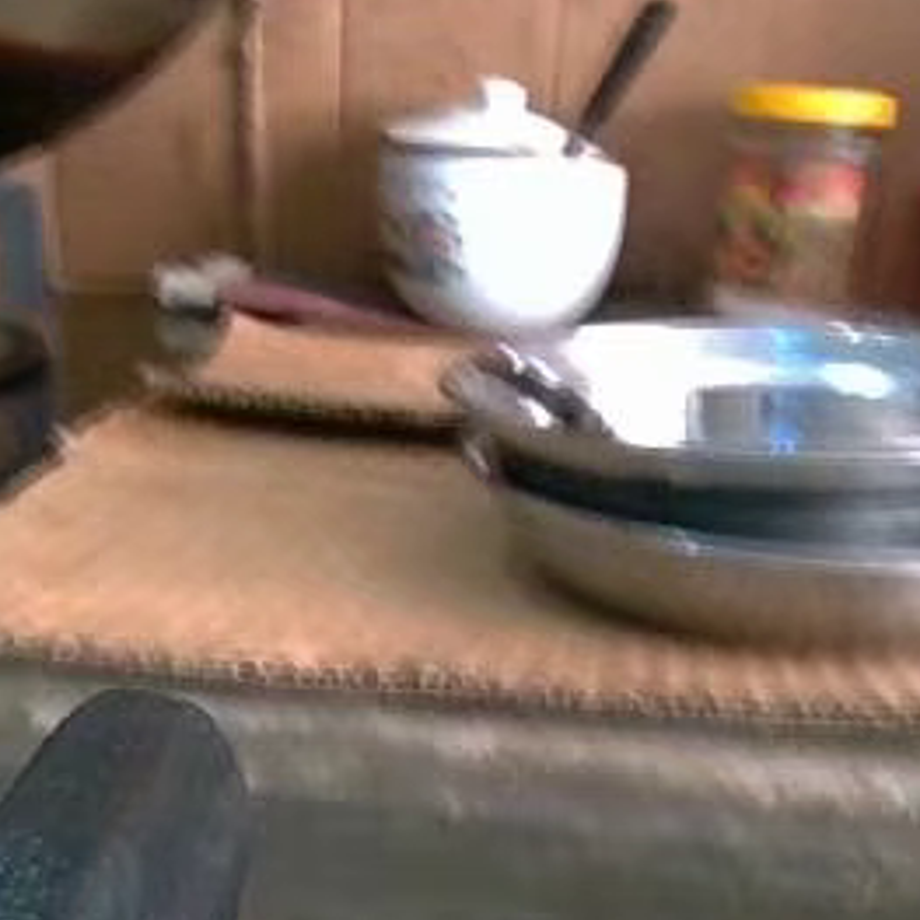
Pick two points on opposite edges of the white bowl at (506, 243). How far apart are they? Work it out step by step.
Physical size: about 10.9 cm
Edge pixels: (383, 239), (617, 247)
Size in the image = sqrt((617 - 383)^2 + (247 - 239)^2) = 234 px
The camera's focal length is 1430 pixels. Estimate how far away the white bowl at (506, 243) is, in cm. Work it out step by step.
Depth = focal length * physical size / size in the image = 1430 * 10.9 / 234 = 66.6 cm
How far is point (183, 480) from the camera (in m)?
0.401
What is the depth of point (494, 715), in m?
0.271
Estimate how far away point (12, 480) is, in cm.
39.6
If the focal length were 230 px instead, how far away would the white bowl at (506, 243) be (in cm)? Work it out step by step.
Depth = focal length * physical size / size in the image = 230 * 10.9 / 234 = 10.7 cm
